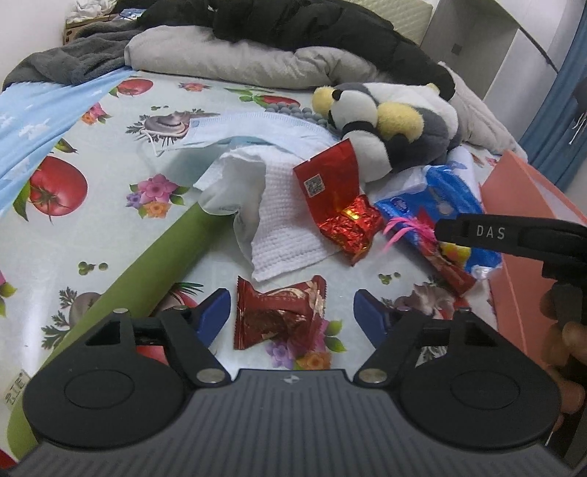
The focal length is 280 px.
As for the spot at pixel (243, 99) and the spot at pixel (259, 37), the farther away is the spot at pixel (259, 37).
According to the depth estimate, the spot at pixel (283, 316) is 6.3 inches from the camera.
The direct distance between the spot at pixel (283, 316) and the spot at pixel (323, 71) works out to 18.3 inches.
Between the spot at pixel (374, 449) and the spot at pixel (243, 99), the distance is 17.1 inches.
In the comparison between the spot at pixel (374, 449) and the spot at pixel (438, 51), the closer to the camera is the spot at pixel (374, 449).
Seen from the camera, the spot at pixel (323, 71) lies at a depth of 18.0 inches.
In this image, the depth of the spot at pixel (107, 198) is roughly 8.1 inches.
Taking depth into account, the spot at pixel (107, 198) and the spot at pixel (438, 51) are 88.7 inches apart.
